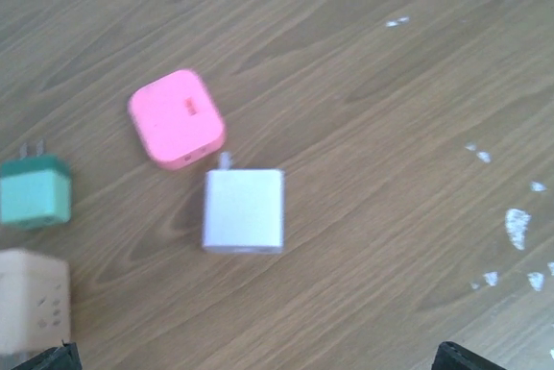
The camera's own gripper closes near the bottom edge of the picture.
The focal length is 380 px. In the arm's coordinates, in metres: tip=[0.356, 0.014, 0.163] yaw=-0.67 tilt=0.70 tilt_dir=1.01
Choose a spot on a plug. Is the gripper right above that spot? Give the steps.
Plug: pixel (244, 198)
Where the gripper would land: (275, 344)
Gap right in the image ≈ -0.015 m
Gap up in the image ≈ 0.090 m
Image right, in the arm's axes = (cos(yaw), sin(yaw)) = (cos(-0.67), sin(-0.67)) = (0.784, -0.621)
Image up, in the arm's axes = (-sin(yaw), cos(yaw)) = (0.621, 0.784)
Move = gap right × image right + gap up × image up = -0.015 × (0.784, -0.621) + 0.090 × (0.621, 0.784) = (0.044, 0.080) m
New position = tip + move = (0.356, 0.014) + (0.044, 0.080) = (0.400, 0.094) m
Length of the move = √(0.044² + 0.080²) = 0.091 m
Lined up (within 0.02 m)? 0.091 ≥ 0.02, so no
